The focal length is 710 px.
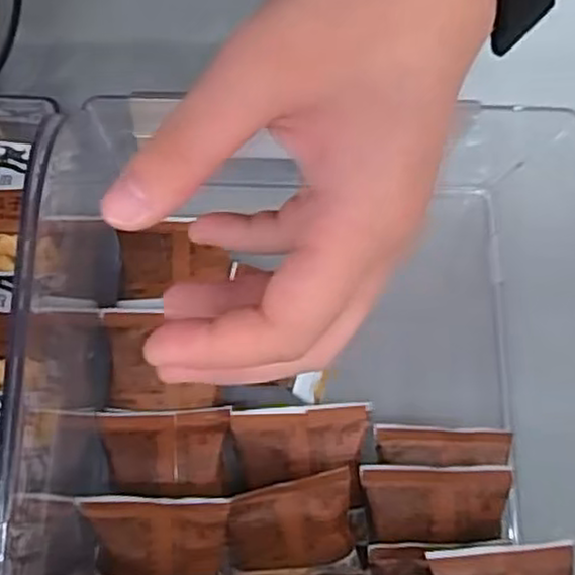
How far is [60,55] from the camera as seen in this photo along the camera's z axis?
447 mm

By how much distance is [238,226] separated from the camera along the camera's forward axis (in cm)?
22.5

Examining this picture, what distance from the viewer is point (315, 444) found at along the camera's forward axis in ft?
1.23

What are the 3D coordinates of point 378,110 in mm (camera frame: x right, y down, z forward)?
(21, -41, 163)

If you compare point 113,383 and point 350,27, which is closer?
point 350,27

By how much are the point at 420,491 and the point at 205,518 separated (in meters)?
0.11

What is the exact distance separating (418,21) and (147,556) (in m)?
0.28

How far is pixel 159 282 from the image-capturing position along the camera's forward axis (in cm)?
38.4

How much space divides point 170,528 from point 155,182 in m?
0.22

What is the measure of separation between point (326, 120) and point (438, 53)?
0.102ft

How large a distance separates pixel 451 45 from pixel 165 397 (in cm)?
25.3

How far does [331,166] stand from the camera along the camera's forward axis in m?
0.17

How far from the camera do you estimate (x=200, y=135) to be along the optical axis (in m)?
0.17

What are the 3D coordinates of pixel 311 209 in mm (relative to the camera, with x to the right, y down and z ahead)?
(5, -19, 169)

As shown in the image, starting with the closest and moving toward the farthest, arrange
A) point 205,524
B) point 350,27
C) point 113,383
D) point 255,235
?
1. point 350,27
2. point 255,235
3. point 205,524
4. point 113,383

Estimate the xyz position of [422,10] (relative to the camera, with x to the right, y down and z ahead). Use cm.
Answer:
(3.1, -6.4, 16.2)

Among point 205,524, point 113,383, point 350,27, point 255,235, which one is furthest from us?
point 113,383

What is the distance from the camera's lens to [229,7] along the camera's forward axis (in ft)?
1.50

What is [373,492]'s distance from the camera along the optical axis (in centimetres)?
36.2

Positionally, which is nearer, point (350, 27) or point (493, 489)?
point (350, 27)

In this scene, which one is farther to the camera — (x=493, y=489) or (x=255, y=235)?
(x=493, y=489)

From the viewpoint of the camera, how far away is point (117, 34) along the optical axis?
17.91 inches

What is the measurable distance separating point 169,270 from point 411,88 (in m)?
0.25
